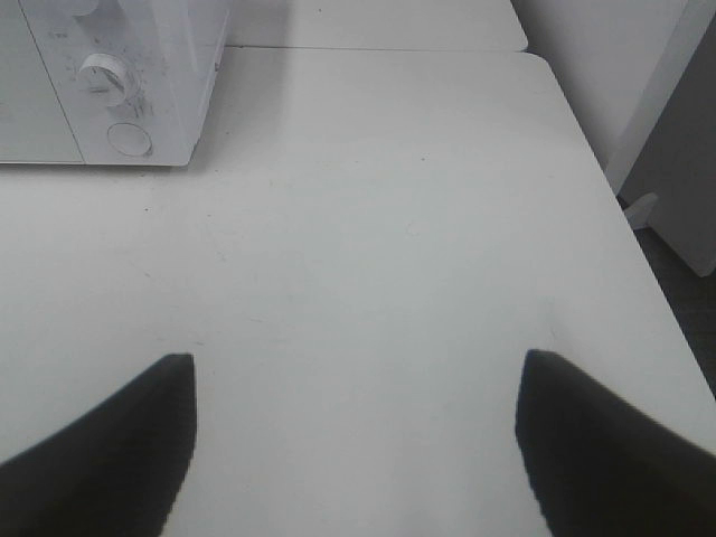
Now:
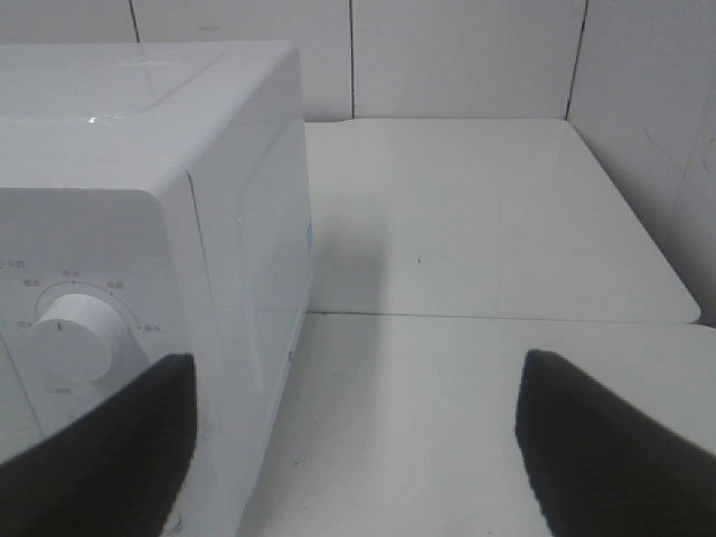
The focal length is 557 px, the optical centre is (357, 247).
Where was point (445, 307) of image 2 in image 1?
[339, 42]
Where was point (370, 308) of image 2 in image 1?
[278, 43]
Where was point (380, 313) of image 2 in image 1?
[287, 47]
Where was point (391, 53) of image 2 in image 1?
out of view
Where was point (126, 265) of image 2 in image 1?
out of view
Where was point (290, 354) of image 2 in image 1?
[216, 66]
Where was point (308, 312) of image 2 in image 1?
[227, 46]
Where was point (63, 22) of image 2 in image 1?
out of view
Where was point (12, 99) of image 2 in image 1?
out of view
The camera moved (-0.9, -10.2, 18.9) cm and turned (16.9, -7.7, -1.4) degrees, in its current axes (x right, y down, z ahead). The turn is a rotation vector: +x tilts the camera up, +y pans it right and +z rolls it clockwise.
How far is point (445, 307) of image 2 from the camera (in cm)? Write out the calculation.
Same point in image 1: (339, 42)
Lens distortion: small
Corrected for the turn = (339, 42) rotated by (-16.9, 7.7, 1.4) degrees = (416, 215)
Disparity in y = 215 - 307 = -92 px
Pixels from centre = 215 - 247 = -32 px
Depth = (focal length · move down - pixels from centre · move ahead) / disparity = (557 · (-10.2) - (-32) · 18.9) / (-92) = (-5681.4 - (-604.8)) / (-92) = -5076.6 / (-92) = 55.2 cm
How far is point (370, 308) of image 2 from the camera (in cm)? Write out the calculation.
Same point in image 1: (278, 43)
Lens distortion: small
Corrected for the turn = (278, 43) rotated by (-16.9, 7.7, 1.4) degrees = (359, 216)
Disparity in y = 216 - 308 = -92 px
Pixels from centre = 216 - 247 = -31 px
Depth = (focal length · move down - pixels from centre · move ahead) / disparity = (557 · (-10.2) - (-31) · 18.9) / (-92) = (-5681.4 - (-585.9)) / (-92) = -5095.5 / (-92) = 55.4 cm
